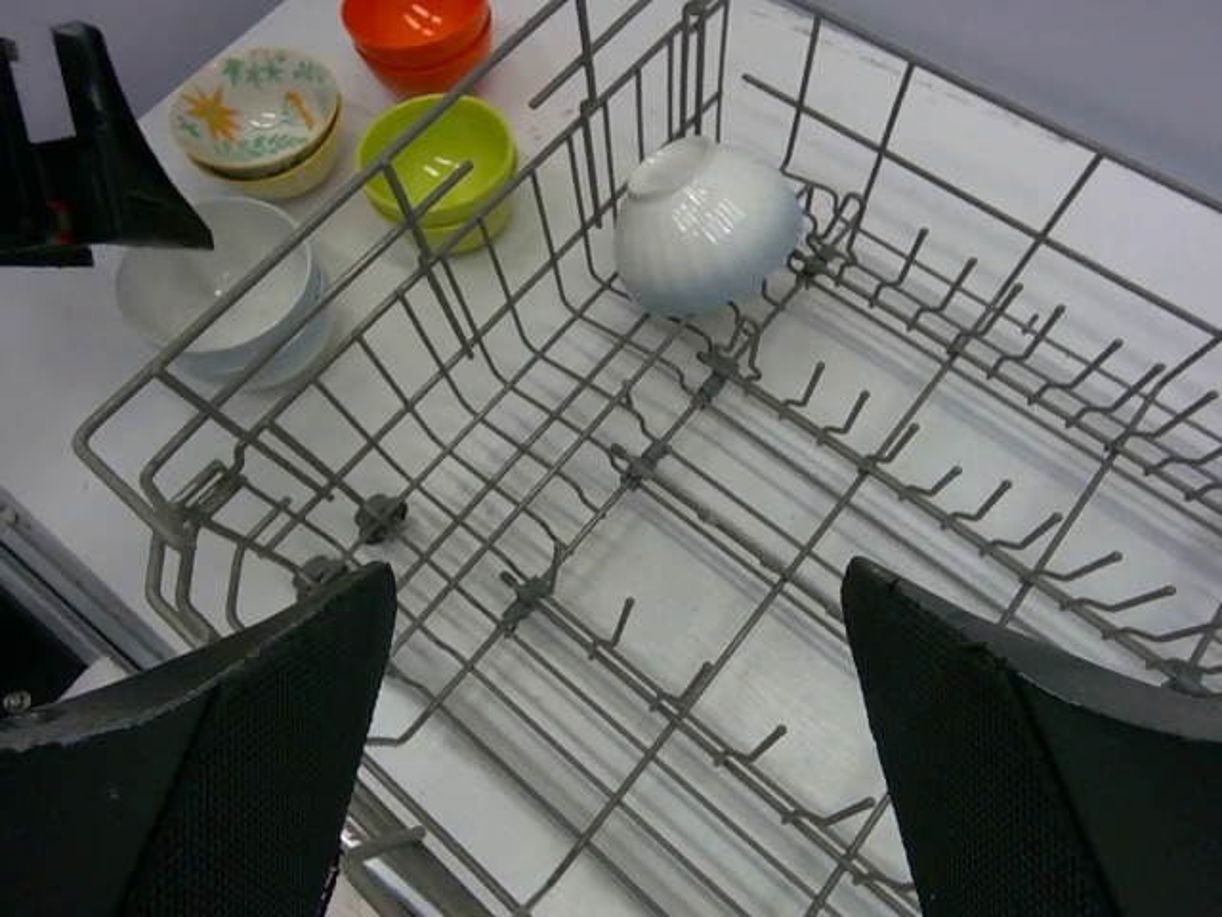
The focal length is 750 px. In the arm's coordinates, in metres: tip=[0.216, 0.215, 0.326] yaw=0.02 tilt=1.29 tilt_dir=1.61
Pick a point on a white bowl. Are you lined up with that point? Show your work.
White bowl: pixel (711, 218)
Spot straight below the gripper: (656, 713)
Error right in the picture ≈ 0.037 m
Error up in the picture ≈ 0.255 m
Picture right, in the arm's axes = (cos(yaw), sin(yaw)) = (cos(0.02), sin(0.02)) = (1.000, 0.020)
Picture up, in the arm's axes = (-sin(yaw), cos(yaw)) = (-0.020, 1.000)
Move = error right * picture right + error up * picture up = 0.037 * (1.000, 0.020) + 0.255 * (-0.020, 1.000) = (0.032, 0.256) m
Target = tip + move = (0.216, 0.215) + (0.032, 0.256) = (0.248, 0.471) m
Length of the move = sqrt(0.032^2 + 0.256^2) = 0.258 m
Lined up (within 0.02 m)? 0.258 >= 0.02, so no
